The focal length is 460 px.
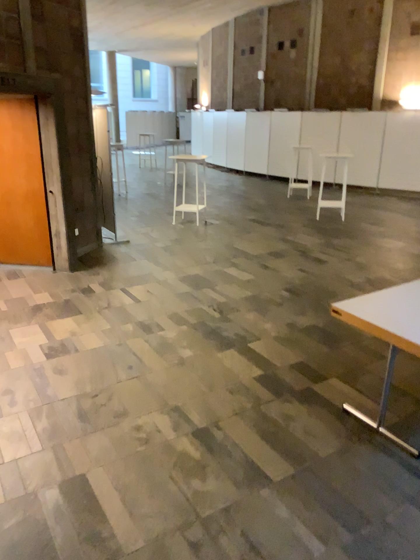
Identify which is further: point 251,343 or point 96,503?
point 251,343

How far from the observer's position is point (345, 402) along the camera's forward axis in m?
3.20

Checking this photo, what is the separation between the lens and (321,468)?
2.62 m

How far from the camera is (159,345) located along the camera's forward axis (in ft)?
13.0

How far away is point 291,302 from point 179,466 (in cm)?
263

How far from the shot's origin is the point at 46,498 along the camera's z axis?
2.38 meters

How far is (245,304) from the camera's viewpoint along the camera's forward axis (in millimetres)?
4855

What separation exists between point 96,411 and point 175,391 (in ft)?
1.85

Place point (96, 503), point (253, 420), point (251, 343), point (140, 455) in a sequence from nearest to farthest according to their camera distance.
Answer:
point (96, 503) < point (140, 455) < point (253, 420) < point (251, 343)

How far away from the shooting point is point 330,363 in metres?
3.72

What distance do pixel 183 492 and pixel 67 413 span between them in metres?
1.04

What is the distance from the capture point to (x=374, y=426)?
295 centimetres

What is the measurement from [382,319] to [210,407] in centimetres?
127

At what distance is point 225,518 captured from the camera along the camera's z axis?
229cm

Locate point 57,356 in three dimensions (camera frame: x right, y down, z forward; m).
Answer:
(-1.24, 0.67, 3.77)

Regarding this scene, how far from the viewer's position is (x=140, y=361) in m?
3.73

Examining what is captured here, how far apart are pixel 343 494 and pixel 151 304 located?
2861mm

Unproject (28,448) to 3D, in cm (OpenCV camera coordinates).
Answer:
(-107, 103, 275)

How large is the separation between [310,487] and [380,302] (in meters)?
1.26

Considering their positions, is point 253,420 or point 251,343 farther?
point 251,343

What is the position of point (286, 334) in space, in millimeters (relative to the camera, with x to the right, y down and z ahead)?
(702, 551, 4203)

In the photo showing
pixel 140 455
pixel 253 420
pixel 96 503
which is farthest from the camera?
pixel 253 420
